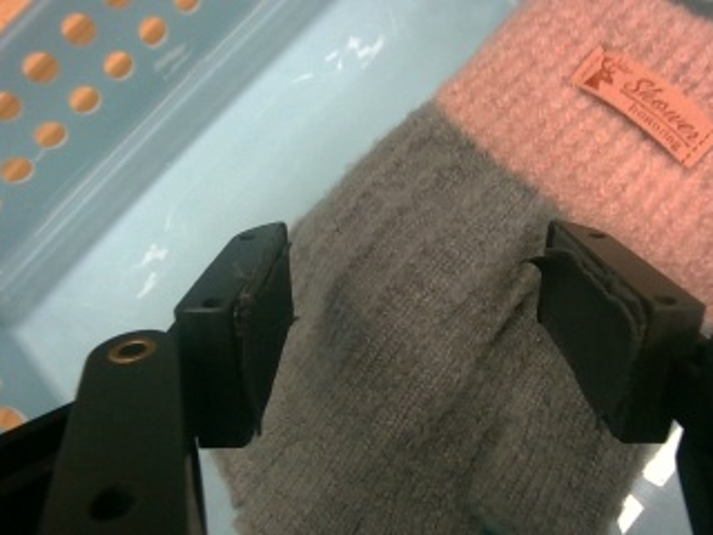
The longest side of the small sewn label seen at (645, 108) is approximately 0.044 meters.
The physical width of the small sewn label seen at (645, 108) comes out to 0.014 meters.
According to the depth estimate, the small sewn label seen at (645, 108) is 0.137 meters from the camera.
